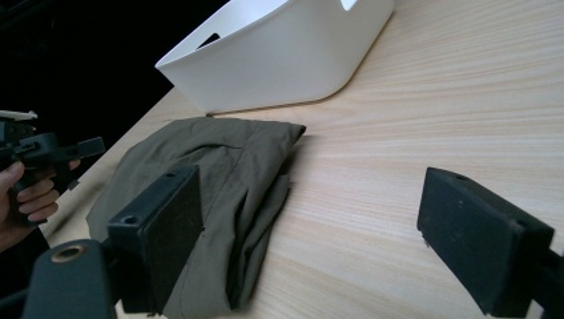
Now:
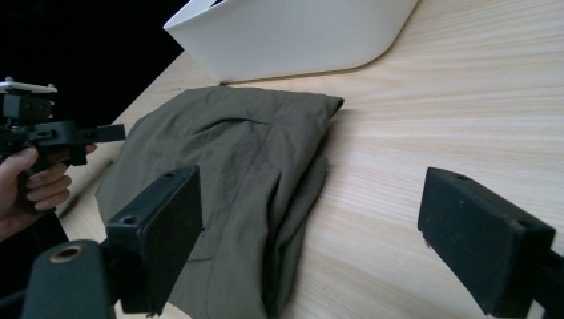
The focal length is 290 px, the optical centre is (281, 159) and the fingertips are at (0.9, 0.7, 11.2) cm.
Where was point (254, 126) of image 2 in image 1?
[229, 151]
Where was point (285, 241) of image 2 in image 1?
[250, 246]
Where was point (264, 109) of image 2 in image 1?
[237, 136]
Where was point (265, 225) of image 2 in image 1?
[232, 232]
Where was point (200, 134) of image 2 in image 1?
[182, 158]
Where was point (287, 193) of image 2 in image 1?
[253, 206]
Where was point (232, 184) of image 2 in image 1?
[207, 199]
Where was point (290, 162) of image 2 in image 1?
[256, 180]
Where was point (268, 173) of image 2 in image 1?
[237, 189]
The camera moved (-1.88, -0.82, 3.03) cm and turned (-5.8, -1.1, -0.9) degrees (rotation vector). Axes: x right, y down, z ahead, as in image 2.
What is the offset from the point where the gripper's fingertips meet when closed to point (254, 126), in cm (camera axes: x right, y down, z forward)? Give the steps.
Same point in image 1: (229, 151)
Lens distortion: small
Corrected for the turn = (229, 151) rotated by (5.8, 1.1, 0.9) degrees = (235, 121)
Parallax in x = 235 - 254 = -19 px
Pixels from centre = 235 - 281 = -46 px
Depth = (focal length * move right - pixels from centre * move ahead) / parallax = (290 * (-1.88) - (-46) * 3.03) / (-19) = (-545.2 - (-139.38)) / (-19) = -405.82 / (-19) = 21.4 cm
Right of the camera = (x - centre x) * depth / focal length = (254 - 281) * 21.4 / 290 = -2.0 cm
Down from the camera = (y - centre y) * depth / focal length = (126 - 159) * 21.4 / 290 = -2.4 cm
From the fingertips = (right, down, depth) - fingertips = (-2.0, -2.4, 21.4) - (0.9, 0.7, 11.2) = (-2.9, -3.1, 10.2) cm
Would closing now pinch that exact spot? no
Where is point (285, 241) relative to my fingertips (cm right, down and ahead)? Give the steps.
Same point in image 1: (250, 246)
Lens distortion: small
Corrected for the turn = (250, 246) rotated by (5.8, 1.1, 0.9) degrees = (255, 214)
Parallax in x = 255 - 285 = -30 px
Pixels from centre = 255 - 281 = -26 px
Depth = (focal length * move right - pixels from centre * move ahead) / parallax = (290 * (-1.88) - (-26) * 3.03) / (-30) = (-545.2 - (-78.78)) / (-30) = -466.42 / (-30) = 15.5 cm
Right of the camera = (x - centre x) * depth / focal length = (285 - 281) * 15.5 / 290 = 0.2 cm
Down from the camera = (y - centre y) * depth / focal length = (241 - 159) * 15.5 / 290 = 4.4 cm
From the fingertips = (right, down, depth) - fingertips = (0.2, 4.4, 15.5) - (0.9, 0.7, 11.2) = (-0.7, 3.7, 4.3) cm
Would closing now pinch that exact spot? no
